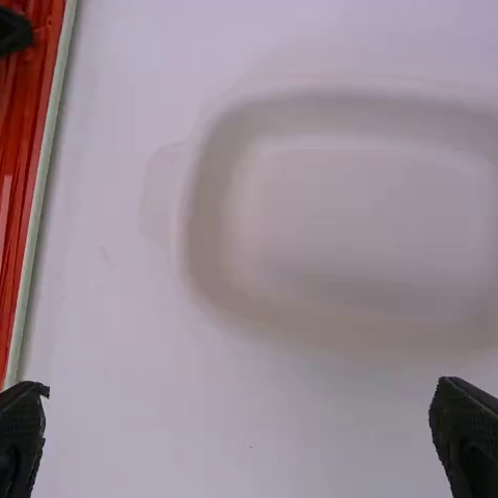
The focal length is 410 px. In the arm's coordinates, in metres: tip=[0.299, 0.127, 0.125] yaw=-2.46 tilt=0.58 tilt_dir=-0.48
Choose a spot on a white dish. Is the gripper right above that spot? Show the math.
White dish: pixel (364, 213)
Spot straight below the gripper: (308, 329)
Error right in the image ≈ 0.035 m
Error up in the image ≈ 0.071 m
Image right, in the arm's axes = (cos(yaw), sin(yaw)) = (cos(-2.46), sin(-2.46)) = (-0.777, -0.630)
Image up, in the arm's axes = (-sin(yaw), cos(yaw)) = (0.630, -0.777)
Move = error right * image right + error up * image up = 0.035 * (-0.777, -0.630) + 0.071 * (0.630, -0.777) = (0.018, -0.077) m
New position = tip + move = (0.299, 0.127) + (0.018, -0.077) = (0.317, 0.050) m
Distance to move = sqrt(0.018^2 + (-0.077)^2) = 0.079 m
Lined up (within 0.02 m)? 0.079 >= 0.02, so no
